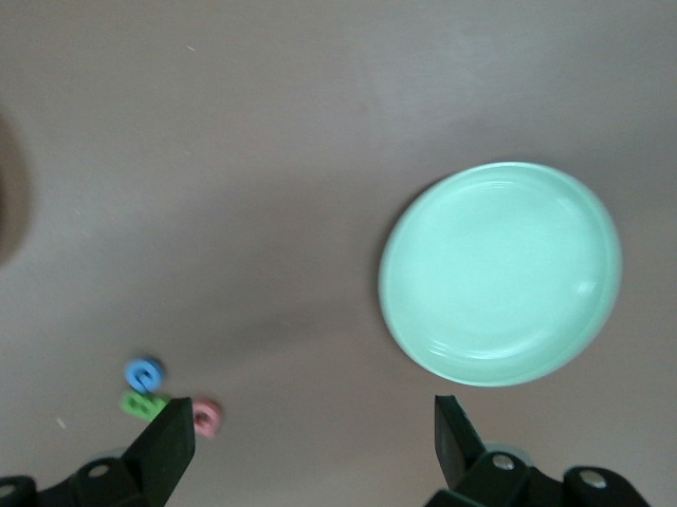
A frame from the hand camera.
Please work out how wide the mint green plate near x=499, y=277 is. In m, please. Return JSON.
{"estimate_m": 0.204}
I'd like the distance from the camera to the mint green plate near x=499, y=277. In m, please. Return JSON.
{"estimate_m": 0.365}
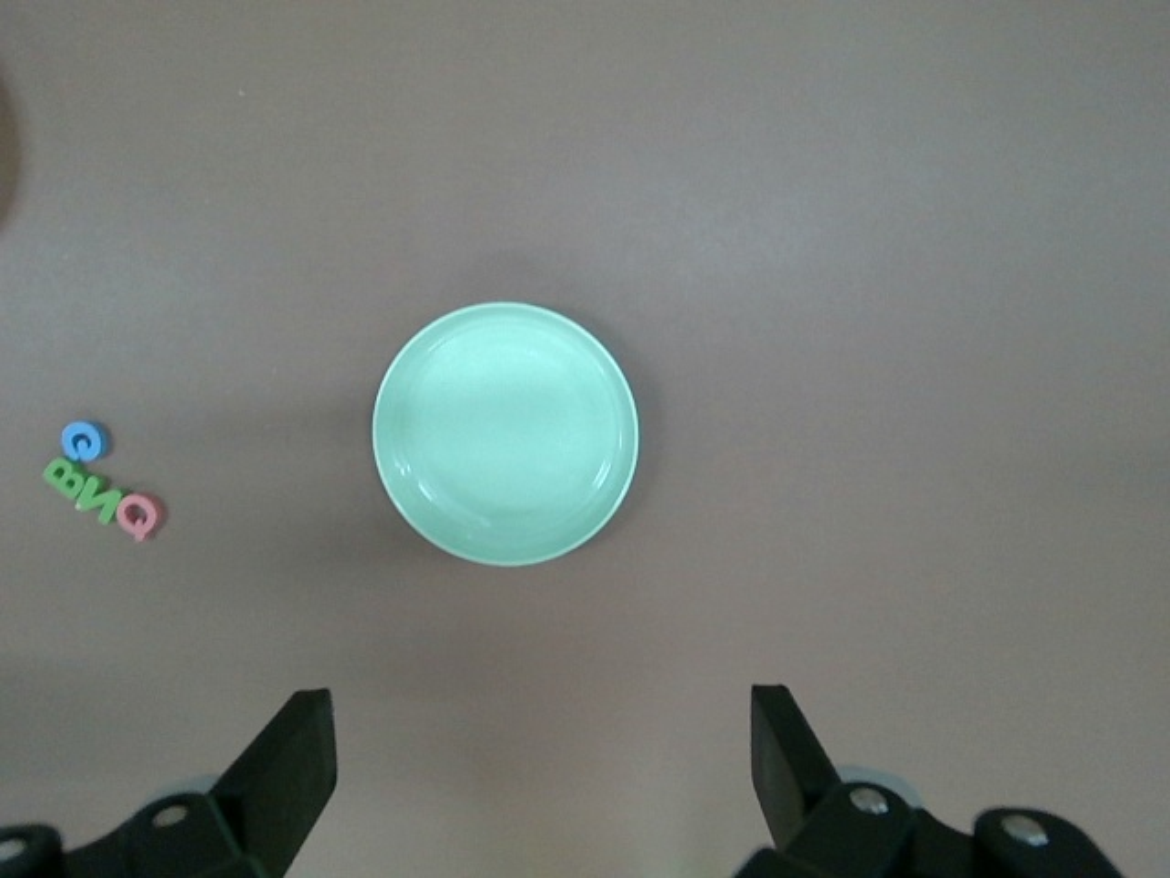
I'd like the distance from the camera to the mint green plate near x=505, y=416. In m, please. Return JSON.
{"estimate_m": 0.546}
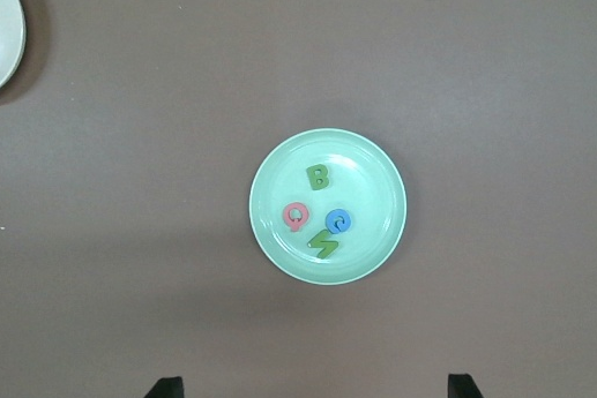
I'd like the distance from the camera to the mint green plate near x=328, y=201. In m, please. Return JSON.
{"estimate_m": 0.585}
